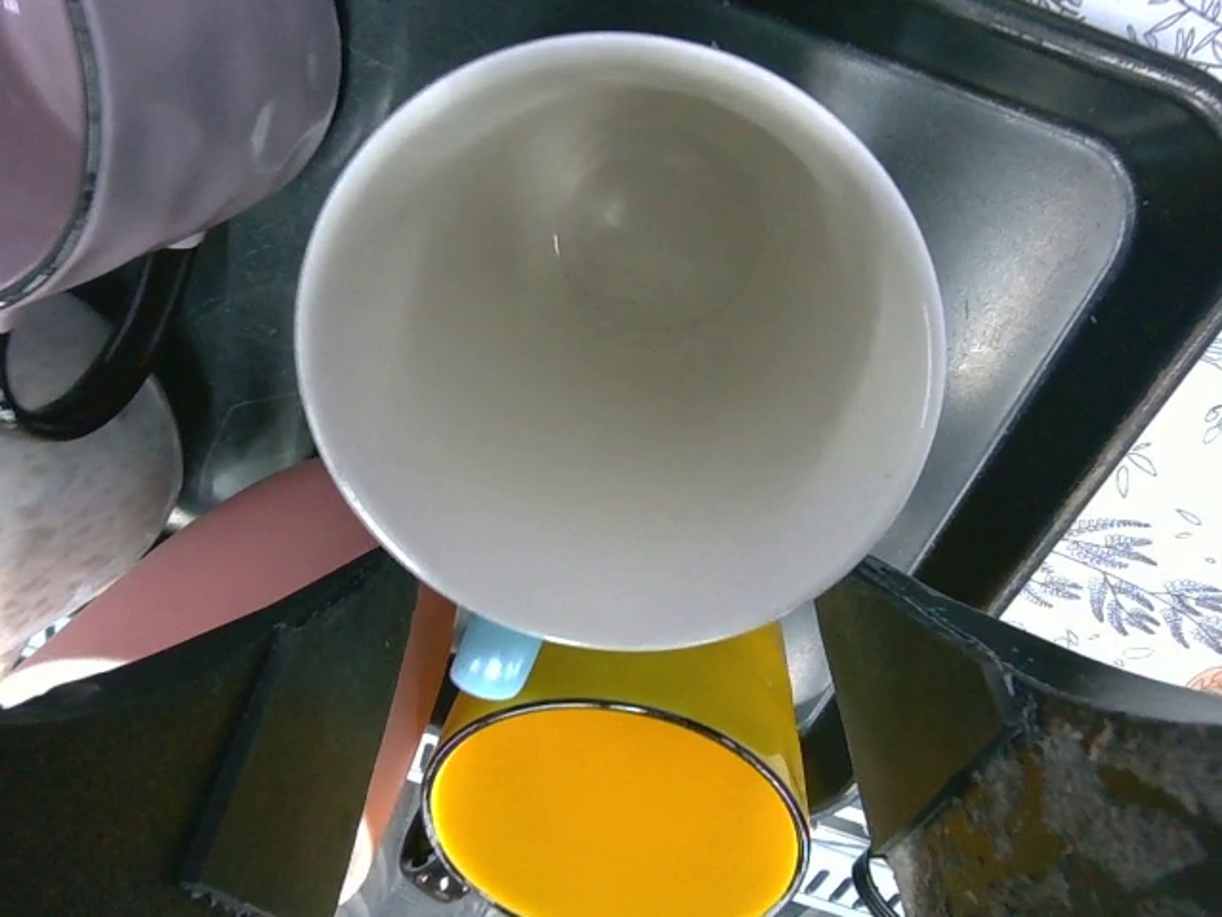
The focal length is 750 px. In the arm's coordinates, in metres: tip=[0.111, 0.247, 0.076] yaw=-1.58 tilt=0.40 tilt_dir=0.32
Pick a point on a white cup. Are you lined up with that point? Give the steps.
White cup: at (621, 339)
Spot straight below the gripper: (651, 417)
Error right in the picture ≈ -0.005 m
Error up in the picture ≈ 0.029 m
Picture right, in the arm's axes = (cos(yaw), sin(yaw)) = (cos(-1.58), sin(-1.58)) = (-0.009, -1.000)
Picture up, in the arm's axes = (-sin(yaw), cos(yaw)) = (1.000, -0.009)
Move = error right × picture right + error up × picture up = -0.005 × (-0.009, -1.000) + 0.029 × (1.000, -0.009) = (0.029, 0.005) m
Goal = tip + move = (0.111, 0.247) + (0.029, 0.005) = (0.140, 0.252) m
Length of the move = √(0.029² + 0.005²) = 0.029 m
Lined up (within 0.02 m)? 0.029 ≥ 0.02, so no
